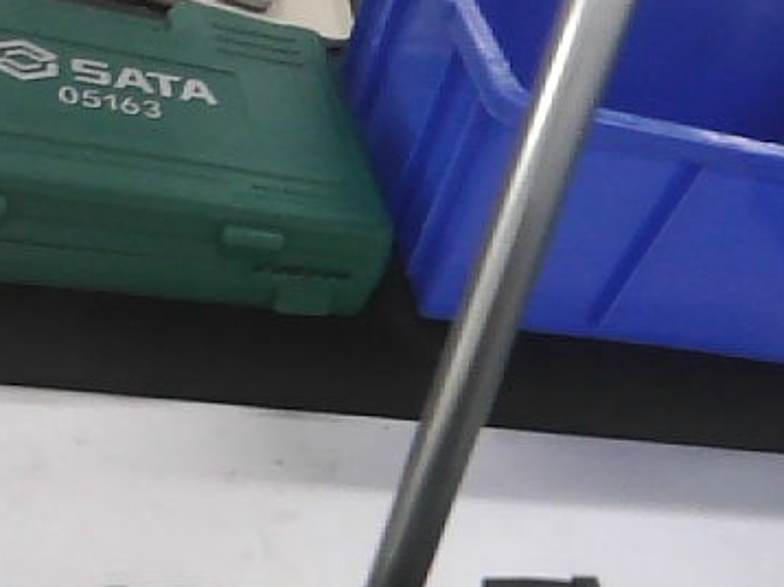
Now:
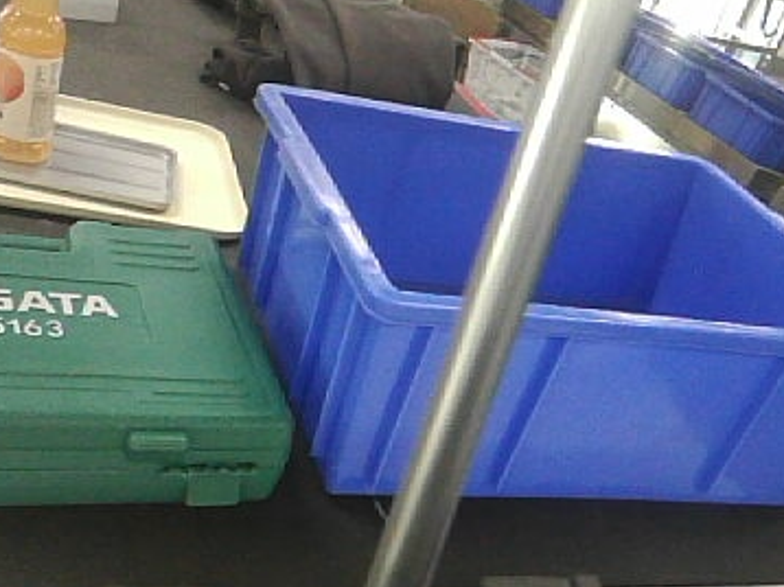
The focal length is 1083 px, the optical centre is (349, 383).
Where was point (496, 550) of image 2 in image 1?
[587, 393]
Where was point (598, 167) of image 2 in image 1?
out of view
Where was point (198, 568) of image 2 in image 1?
[280, 377]
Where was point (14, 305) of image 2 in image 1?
[111, 80]
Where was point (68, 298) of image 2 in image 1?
[167, 80]
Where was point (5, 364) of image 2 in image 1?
[99, 139]
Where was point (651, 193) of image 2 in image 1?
out of view
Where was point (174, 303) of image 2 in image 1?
[275, 97]
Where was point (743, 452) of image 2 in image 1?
out of view
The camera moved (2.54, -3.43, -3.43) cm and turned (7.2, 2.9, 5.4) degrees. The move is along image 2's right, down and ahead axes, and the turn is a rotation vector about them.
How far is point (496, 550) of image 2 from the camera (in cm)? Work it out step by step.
In image 1: (587, 393)
Lens distortion: small
With the camera's turn undone = (587, 393) rotated by (-7.2, -2.9, -5.4) degrees = (538, 509)
Parallax in x = 538 - 496 = 42 px
Pixels from centre = 538 - 349 = 189 px
Depth = (focal length * move right - pixels from centre * move ahead) / parallax = (1083 * 2.54 - 189 * (-3.43)) / 42 = (2750.82 - (-648.27)) / 42 = 3399.09 / 42 = 80.9 cm
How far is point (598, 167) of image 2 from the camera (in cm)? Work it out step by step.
In image 1: out of view, so can't triangulate
Estimated depth ~ 104.8 cm
